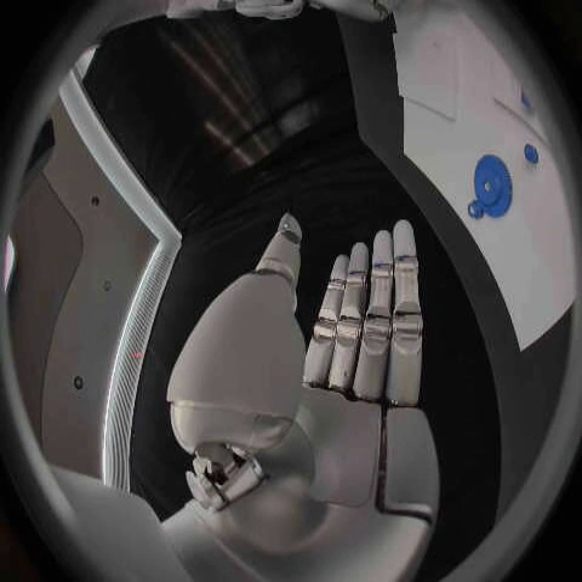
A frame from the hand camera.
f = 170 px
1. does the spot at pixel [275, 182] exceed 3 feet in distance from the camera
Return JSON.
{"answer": true}
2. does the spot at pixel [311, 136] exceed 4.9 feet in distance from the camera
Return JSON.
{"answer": false}
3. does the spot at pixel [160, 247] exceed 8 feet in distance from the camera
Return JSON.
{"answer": false}
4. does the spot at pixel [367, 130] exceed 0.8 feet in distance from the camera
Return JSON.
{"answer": true}
